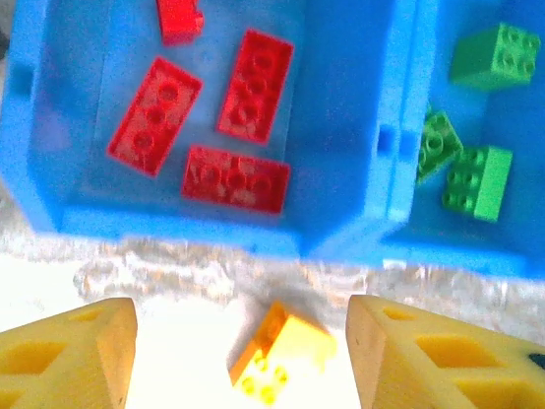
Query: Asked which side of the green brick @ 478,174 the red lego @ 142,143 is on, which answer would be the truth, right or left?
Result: left
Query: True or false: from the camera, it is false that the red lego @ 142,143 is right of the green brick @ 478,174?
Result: true
